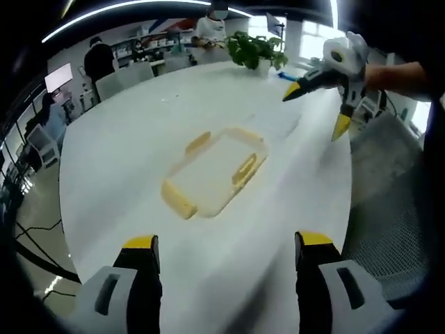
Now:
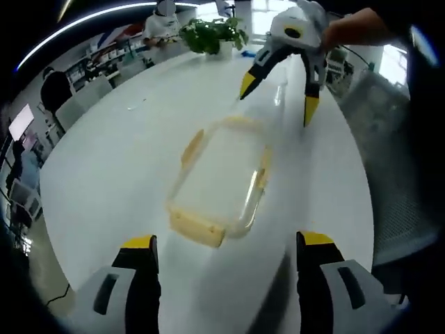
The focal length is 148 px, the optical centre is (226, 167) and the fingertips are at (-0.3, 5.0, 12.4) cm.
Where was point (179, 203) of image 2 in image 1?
[173, 180]
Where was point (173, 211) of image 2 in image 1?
[166, 183]
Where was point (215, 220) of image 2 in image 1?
[193, 199]
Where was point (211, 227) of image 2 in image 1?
[186, 202]
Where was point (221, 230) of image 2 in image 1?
[192, 206]
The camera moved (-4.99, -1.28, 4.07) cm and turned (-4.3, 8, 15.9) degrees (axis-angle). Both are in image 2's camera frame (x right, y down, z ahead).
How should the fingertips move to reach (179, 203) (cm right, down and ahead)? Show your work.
In image 1: (173, 180)
Lens distortion: small
Without the rotation = (173, 180) rotated by (4.3, -8, -15.9) degrees = (154, 187)
Shift in x = 154 − 179 = -25 px
Pixels from centre = 154 − 226 = -72 px
Depth = (focal length × move right − pixels from centre × move ahead) ÷ shift = (148 × (-4.99) − (-72) × 4.07) ÷ (-25) = (-738.52 − (-293.04)) ÷ (-25) = -445.48 ÷ (-25) = 17.8 cm
Right of the camera ≈ -6.0 cm
Down from the camera ≈ 4.7 cm
Offset = (right, down, depth) − fingertips = (-6.0, 4.7, 17.8) − (-0.3, 5.0, 12.4) = (-5.7, -0.3, 5.4) cm
Between the fingers? no
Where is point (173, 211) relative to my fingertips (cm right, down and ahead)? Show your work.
In image 1: (166, 183)
Lens distortion: small
Without the rotation = (166, 183) rotated by (4.3, -8, -15.9) degrees = (147, 192)
Shift in x = 147 − 173 = -26 px
Pixels from centre = 147 − 226 = -79 px
Depth = (focal length × move right − pixels from centre × move ahead) ÷ shift = (148 × (-4.99) − (-79) × 4.07) ÷ (-26) = (-738.52 − (-321.53)) ÷ (-26) = -416.99 ÷ (-26) = 16.0 cm
Right of the camera ≈ -6.3 cm
Down from the camera ≈ 5.2 cm
Offset = (right, down, depth) − fingertips = (-6.3, 5.2, 16.0) − (-0.3, 5.0, 12.4) = (-6.0, 0.2, 3.6) cm
Between the fingers? no
